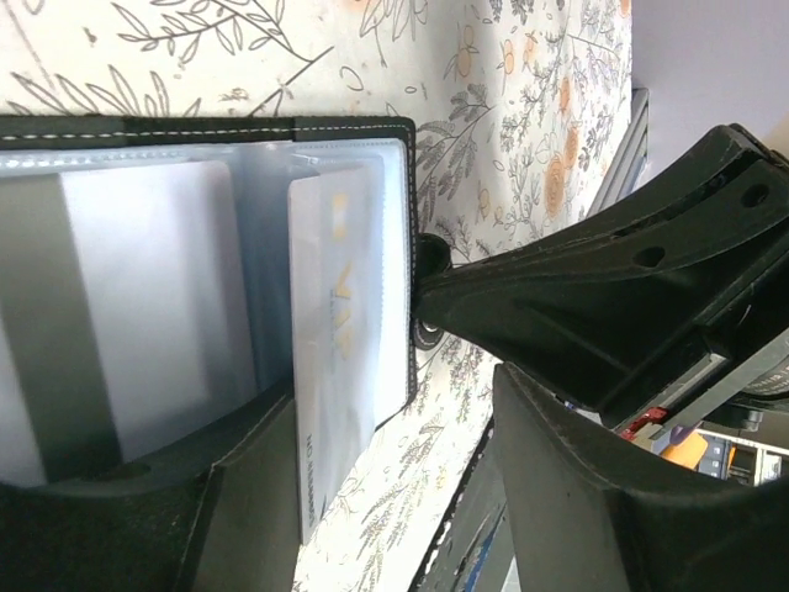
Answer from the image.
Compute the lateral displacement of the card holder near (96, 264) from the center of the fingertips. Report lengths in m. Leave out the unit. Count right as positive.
-0.053
